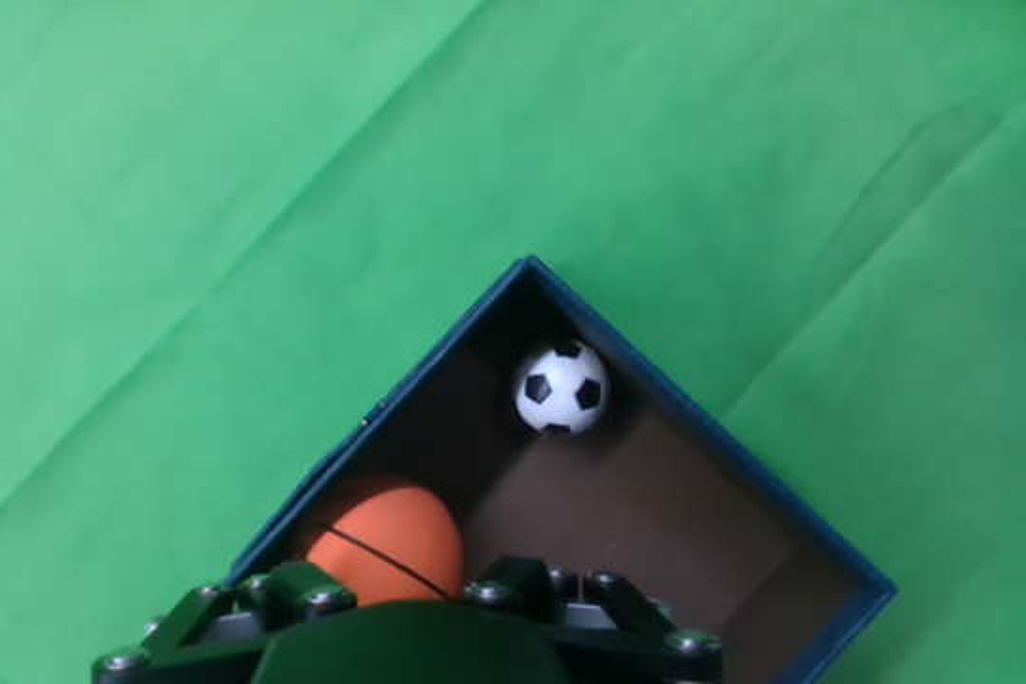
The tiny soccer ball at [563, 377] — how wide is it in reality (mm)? 32 mm
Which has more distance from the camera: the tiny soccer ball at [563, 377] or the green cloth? The green cloth
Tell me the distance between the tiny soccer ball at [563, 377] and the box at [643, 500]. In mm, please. 68 mm
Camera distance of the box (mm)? 326 mm
